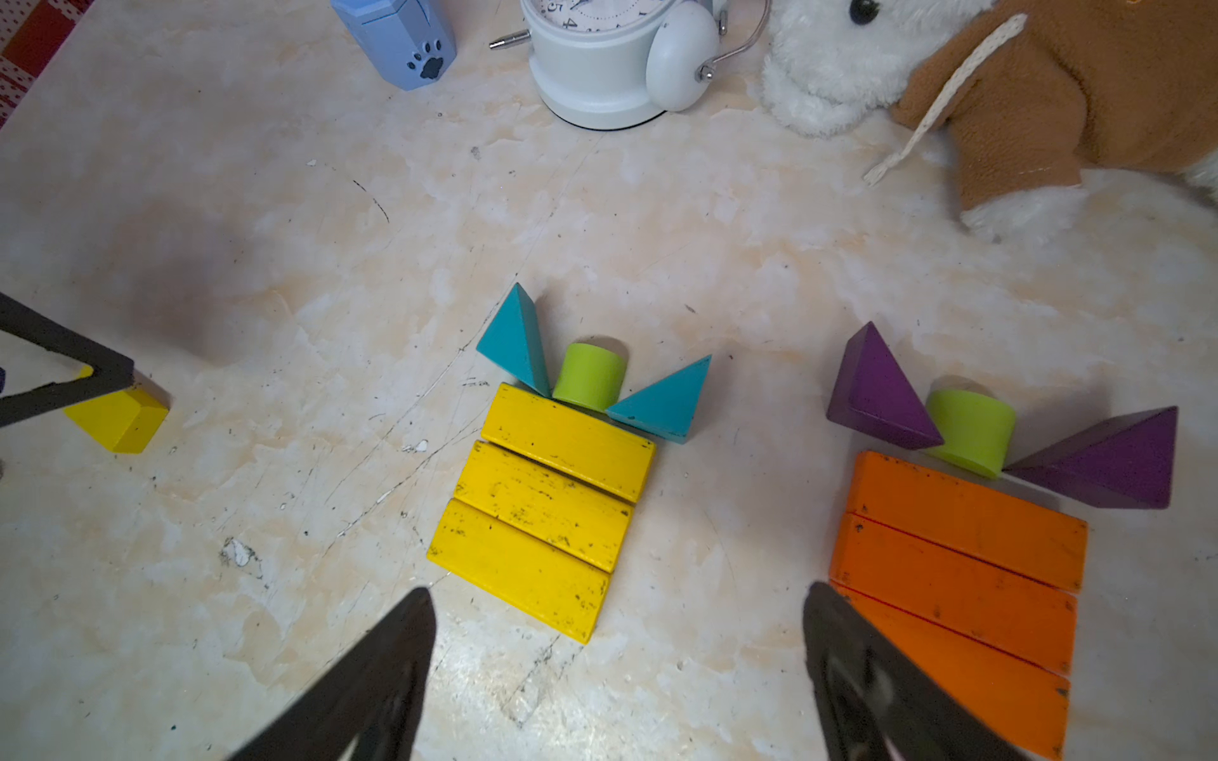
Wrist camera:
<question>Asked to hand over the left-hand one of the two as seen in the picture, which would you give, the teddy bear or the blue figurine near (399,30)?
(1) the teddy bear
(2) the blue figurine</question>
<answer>2</answer>
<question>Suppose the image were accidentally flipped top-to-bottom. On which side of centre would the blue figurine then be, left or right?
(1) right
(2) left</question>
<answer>2</answer>
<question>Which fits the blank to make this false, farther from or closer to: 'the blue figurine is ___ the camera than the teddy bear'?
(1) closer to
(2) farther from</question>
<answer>1</answer>
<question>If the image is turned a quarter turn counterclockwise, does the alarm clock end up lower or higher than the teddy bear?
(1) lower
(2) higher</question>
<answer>1</answer>
